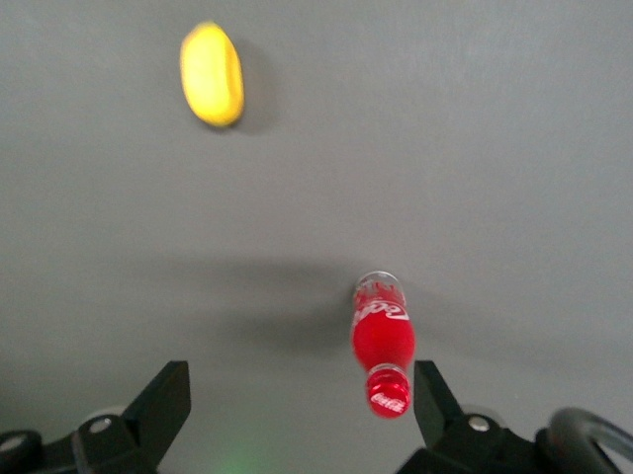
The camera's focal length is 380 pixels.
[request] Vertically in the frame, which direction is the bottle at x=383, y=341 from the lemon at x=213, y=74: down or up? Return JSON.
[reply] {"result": "down"}
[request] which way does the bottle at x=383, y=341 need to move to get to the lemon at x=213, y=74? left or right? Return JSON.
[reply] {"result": "left"}
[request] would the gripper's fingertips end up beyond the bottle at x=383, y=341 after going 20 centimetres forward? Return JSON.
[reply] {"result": true}
